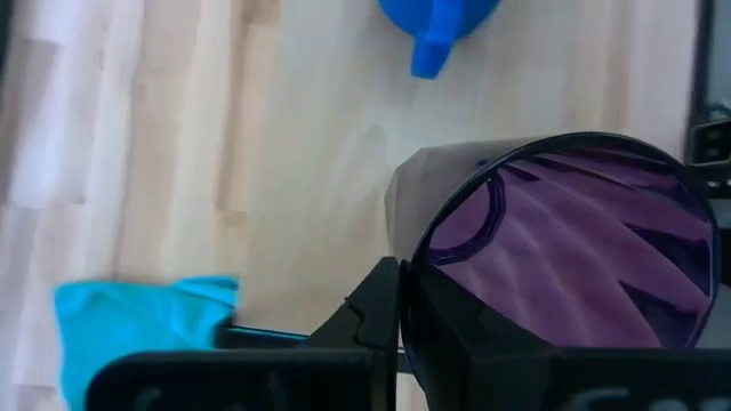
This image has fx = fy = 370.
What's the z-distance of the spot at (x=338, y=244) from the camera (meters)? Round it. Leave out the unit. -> 0.26
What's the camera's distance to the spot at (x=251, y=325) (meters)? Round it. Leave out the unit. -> 0.25
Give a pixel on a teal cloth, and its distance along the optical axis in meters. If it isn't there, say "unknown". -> (x=138, y=325), 0.37 metres
